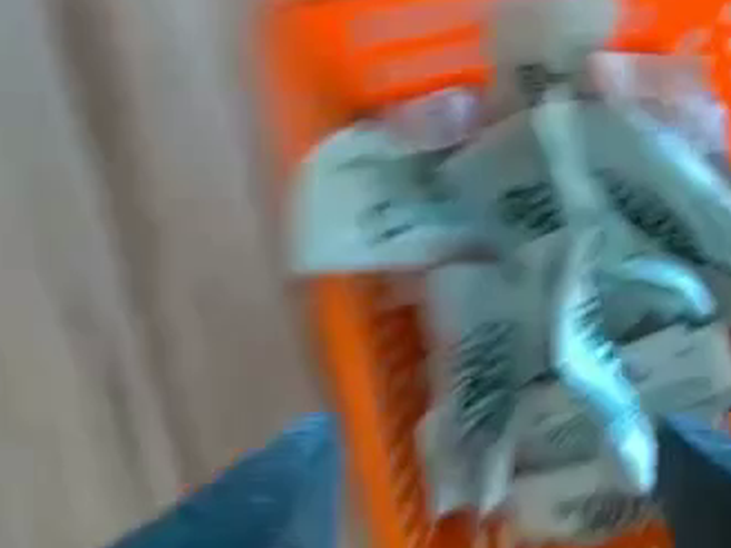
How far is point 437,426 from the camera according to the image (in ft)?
0.534

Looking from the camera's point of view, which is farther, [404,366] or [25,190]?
[25,190]

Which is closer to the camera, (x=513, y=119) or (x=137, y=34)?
(x=513, y=119)

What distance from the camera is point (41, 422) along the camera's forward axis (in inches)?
8.56

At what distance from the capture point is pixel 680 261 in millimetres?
150

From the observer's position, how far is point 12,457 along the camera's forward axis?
0.218 meters

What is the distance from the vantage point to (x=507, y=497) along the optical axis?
16.7 centimetres

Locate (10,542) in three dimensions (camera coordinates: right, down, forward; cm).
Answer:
(-10.4, 7.9, 21.9)

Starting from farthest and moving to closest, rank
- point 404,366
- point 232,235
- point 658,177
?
point 232,235, point 404,366, point 658,177

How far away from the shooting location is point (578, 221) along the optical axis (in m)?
0.154

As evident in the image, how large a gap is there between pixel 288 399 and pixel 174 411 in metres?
0.033

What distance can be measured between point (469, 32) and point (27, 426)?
0.542 feet

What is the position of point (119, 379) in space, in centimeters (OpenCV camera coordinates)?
(-7.0, 3.1, 21.5)

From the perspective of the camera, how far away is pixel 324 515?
3.71 inches

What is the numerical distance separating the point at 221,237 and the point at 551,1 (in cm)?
10.9

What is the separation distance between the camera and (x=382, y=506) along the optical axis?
158 millimetres

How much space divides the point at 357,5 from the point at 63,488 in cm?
15.9

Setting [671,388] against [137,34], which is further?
[137,34]

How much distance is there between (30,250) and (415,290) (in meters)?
0.119

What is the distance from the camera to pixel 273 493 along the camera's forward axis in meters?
0.078

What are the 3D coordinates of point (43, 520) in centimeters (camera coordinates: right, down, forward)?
(-9.4, 7.3, 21.8)

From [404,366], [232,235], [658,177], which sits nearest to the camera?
[658,177]

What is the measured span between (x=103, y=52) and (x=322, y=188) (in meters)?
0.096
